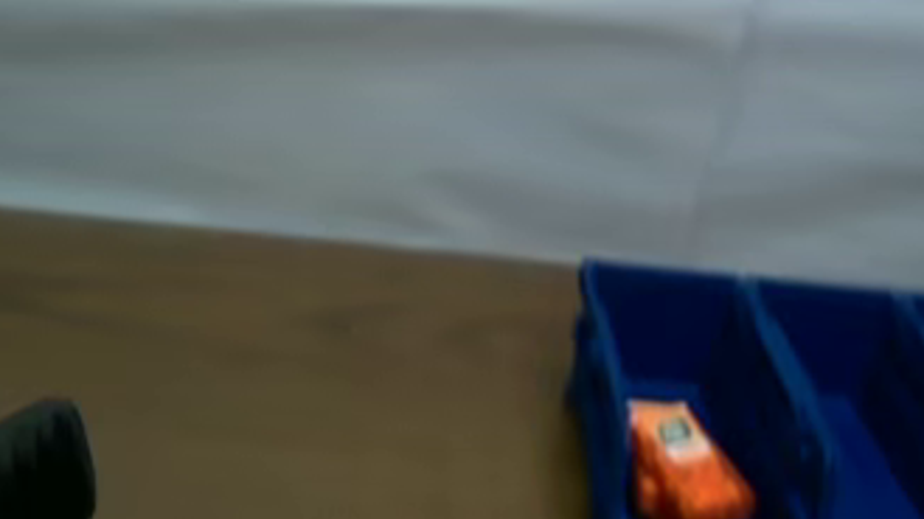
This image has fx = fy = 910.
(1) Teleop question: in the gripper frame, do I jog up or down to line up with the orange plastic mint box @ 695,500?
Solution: Down.
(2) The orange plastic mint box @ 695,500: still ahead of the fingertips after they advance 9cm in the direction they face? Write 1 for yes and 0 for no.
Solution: 1
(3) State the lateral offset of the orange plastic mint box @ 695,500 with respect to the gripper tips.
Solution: 70mm to the right.
